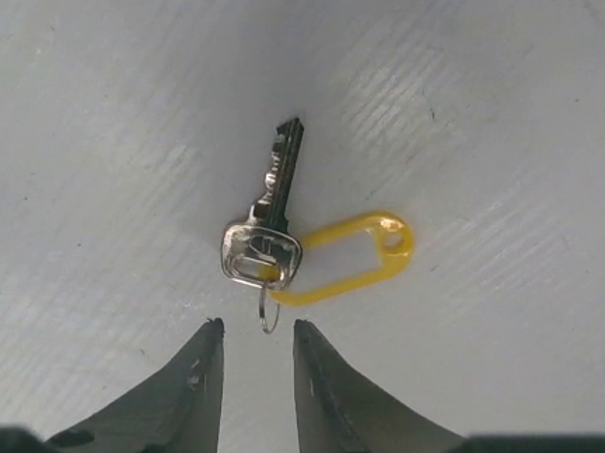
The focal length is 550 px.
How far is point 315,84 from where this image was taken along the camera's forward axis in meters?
0.15

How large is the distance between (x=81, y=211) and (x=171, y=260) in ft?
0.10

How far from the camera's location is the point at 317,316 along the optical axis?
7.17 inches

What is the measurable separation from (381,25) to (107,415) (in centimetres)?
11.3

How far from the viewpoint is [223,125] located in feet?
0.50

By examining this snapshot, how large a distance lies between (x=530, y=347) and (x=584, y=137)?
74 millimetres

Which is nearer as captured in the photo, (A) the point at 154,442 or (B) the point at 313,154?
(A) the point at 154,442

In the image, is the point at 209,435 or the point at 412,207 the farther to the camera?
the point at 412,207

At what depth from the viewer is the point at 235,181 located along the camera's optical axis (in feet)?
0.52

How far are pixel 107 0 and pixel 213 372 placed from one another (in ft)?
0.31

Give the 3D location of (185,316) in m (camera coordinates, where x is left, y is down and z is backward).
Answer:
(0.039, 0.030, -0.180)

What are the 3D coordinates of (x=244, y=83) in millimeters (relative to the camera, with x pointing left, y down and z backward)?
(16, -38, -147)

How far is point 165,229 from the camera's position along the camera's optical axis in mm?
165

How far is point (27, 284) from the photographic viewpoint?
171 mm

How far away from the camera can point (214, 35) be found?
142 mm

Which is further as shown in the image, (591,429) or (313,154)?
(591,429)

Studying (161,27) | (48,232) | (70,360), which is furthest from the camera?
(70,360)

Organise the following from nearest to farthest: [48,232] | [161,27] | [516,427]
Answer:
[161,27] → [48,232] → [516,427]

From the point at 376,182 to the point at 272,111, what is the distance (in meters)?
0.04

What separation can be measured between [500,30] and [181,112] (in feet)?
0.28

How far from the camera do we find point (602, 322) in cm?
18.9

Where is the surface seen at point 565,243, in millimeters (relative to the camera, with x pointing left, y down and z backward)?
(-81, 6, -174)

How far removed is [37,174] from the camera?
0.510ft
